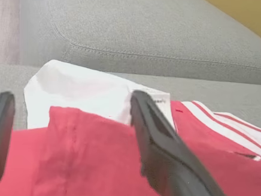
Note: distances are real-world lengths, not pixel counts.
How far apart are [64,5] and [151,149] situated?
1.847ft

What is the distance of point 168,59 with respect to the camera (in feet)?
1.804

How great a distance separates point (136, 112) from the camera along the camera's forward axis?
104 mm

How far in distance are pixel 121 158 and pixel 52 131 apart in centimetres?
4.0

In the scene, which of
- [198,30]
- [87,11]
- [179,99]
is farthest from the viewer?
[198,30]

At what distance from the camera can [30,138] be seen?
18.8cm

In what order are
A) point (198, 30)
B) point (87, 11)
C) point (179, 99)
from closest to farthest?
point (179, 99) → point (87, 11) → point (198, 30)

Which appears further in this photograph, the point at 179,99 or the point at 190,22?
the point at 190,22

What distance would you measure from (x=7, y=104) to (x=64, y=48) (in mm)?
421

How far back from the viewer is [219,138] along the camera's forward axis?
0.857 feet

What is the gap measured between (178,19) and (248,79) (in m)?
0.186

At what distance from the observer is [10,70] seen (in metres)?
0.298

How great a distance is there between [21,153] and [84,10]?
0.452 m

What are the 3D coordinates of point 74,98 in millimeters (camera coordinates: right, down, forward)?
(-45, 0, 233)

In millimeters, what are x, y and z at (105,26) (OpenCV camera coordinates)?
(-45, -132, 537)

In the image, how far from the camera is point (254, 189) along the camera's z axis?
0.642ft

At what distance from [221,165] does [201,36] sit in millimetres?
475

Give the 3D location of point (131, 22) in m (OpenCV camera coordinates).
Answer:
(0.002, -0.148, 0.576)

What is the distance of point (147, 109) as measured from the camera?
0.328 ft

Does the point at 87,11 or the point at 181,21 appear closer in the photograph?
the point at 87,11

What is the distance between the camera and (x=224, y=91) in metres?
0.401

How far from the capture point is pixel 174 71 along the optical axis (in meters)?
0.556

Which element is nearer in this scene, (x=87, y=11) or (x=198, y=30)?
(x=87, y=11)
